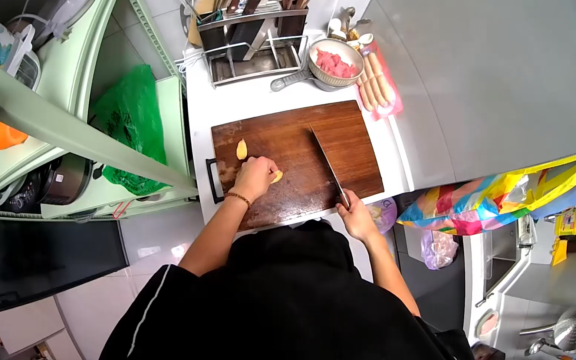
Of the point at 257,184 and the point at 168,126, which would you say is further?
the point at 168,126

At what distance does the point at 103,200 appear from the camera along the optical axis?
2.101 feet

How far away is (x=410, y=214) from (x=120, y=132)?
3.097ft

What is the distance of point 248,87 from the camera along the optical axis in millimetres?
655

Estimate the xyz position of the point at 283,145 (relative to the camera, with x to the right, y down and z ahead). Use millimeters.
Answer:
(-13, -95, 621)

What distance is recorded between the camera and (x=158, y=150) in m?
0.589

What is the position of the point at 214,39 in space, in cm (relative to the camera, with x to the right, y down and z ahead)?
(-18.7, -35.4, 47.9)

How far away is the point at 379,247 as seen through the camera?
0.431 meters

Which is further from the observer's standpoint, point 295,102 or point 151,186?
point 295,102

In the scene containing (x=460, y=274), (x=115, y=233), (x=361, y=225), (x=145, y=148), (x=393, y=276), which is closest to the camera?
(x=393, y=276)

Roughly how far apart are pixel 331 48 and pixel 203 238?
62.1 cm

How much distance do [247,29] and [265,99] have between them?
216mm

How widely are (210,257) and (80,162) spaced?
0.562m

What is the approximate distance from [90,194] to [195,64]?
59.9 cm

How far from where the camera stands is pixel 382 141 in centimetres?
68.3

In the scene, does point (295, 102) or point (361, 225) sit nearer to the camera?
point (361, 225)

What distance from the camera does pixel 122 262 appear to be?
1.228m

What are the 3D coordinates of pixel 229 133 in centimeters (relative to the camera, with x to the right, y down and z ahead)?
(-15.9, -12.7, 60.4)

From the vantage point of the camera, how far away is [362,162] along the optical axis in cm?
64.3

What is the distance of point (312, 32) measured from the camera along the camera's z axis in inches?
26.00

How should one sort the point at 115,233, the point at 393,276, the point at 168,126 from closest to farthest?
the point at 393,276 → the point at 168,126 → the point at 115,233

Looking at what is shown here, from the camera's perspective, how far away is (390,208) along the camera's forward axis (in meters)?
1.331

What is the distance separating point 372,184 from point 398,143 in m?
0.157
